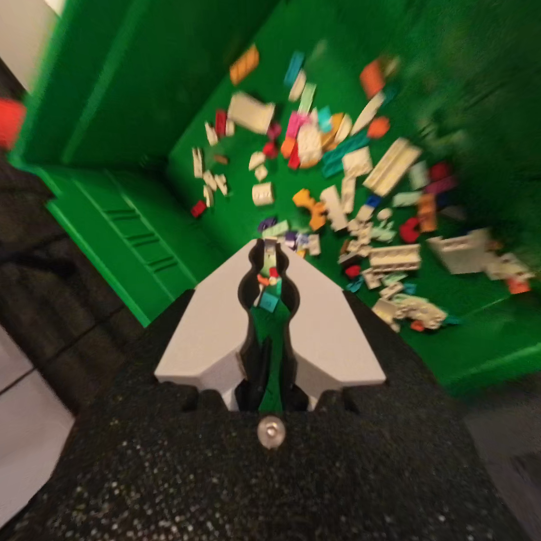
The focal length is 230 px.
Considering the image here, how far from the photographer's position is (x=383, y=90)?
0.155 m

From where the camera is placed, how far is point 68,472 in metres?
0.047

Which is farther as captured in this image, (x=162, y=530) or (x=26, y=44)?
(x=26, y=44)

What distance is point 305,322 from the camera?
0.267 feet

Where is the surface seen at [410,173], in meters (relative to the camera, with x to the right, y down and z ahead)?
(0.099, -0.069, 0.166)

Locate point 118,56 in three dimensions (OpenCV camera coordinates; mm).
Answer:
(-84, -119, 128)

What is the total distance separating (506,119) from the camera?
0.327ft

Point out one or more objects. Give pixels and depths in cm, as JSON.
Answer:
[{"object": "green bin", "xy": [110, 110], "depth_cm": 15.0}]

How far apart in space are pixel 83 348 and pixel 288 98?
2.008m

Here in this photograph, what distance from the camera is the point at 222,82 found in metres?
0.184

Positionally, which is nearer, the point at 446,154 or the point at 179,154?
the point at 446,154

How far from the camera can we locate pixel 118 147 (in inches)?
6.92

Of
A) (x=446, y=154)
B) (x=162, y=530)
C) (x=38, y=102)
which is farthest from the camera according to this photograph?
(x=446, y=154)

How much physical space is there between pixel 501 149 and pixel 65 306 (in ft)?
6.646

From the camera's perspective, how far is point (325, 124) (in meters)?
0.166

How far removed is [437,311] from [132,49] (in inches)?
10.12

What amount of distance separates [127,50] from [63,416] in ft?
8.234

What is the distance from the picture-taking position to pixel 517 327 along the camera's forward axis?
0.488ft
